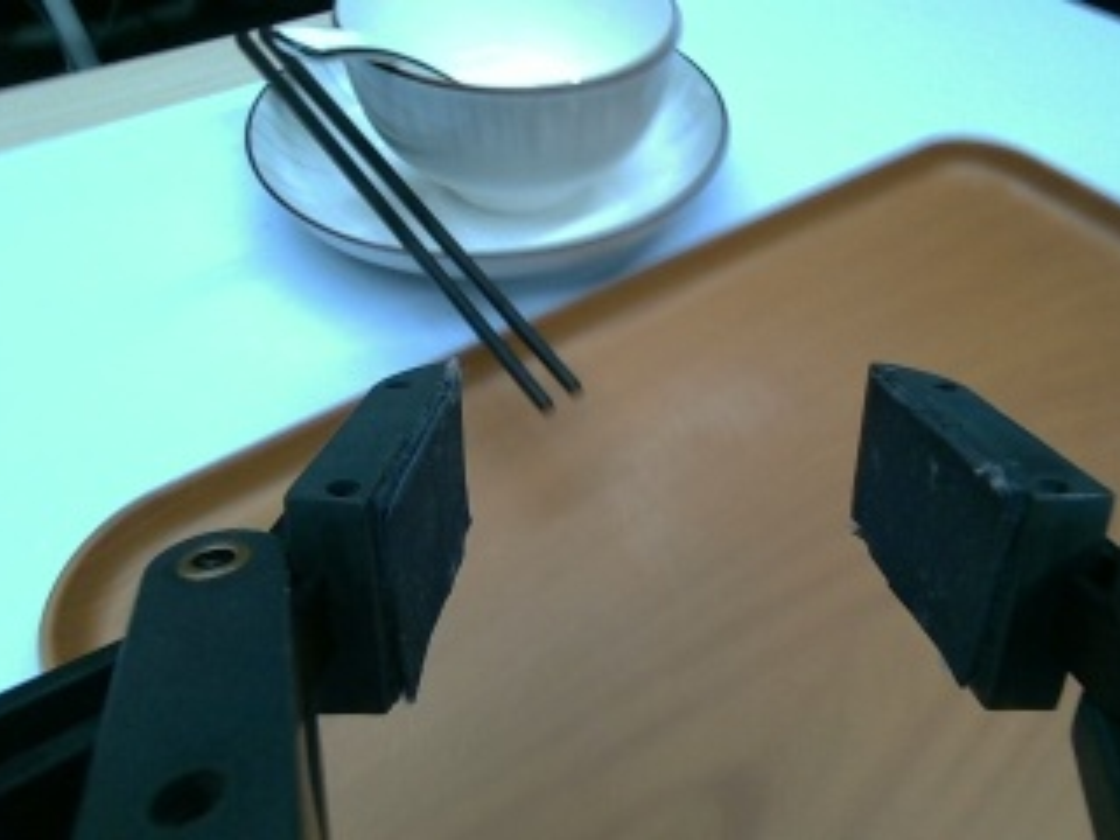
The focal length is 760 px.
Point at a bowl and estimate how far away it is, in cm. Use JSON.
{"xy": [516, 131], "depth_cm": 22.8}
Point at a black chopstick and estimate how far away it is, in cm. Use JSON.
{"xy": [288, 78], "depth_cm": 27.5}
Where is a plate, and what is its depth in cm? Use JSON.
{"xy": [551, 250], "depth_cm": 23.9}
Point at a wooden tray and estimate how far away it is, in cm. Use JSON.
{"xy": [691, 687], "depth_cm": 17.4}
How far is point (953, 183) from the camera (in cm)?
31.8
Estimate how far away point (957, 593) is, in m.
0.084
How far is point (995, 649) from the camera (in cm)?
7.9
